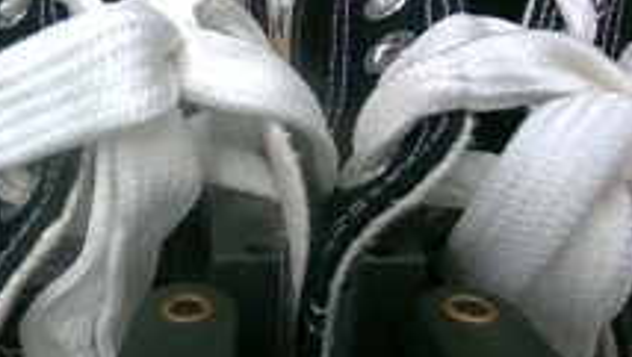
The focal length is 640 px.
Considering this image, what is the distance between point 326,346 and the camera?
83 mm

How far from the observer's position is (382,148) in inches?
3.69

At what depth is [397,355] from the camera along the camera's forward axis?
7.8 cm

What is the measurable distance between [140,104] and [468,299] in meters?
0.044

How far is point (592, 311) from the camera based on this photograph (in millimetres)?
87

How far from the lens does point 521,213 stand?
0.085 meters

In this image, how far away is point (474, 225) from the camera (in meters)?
0.089

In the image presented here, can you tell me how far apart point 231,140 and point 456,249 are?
3.4 centimetres

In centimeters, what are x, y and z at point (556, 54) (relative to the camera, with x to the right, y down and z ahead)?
(3.1, -1.6, 8.9)

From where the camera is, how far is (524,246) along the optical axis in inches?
3.35

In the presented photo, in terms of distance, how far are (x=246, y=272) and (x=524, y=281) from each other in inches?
1.38

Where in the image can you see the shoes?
[296,143]

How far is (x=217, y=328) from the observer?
67mm

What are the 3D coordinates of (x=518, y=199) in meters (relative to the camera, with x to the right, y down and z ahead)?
(0.025, 0.003, 0.086)
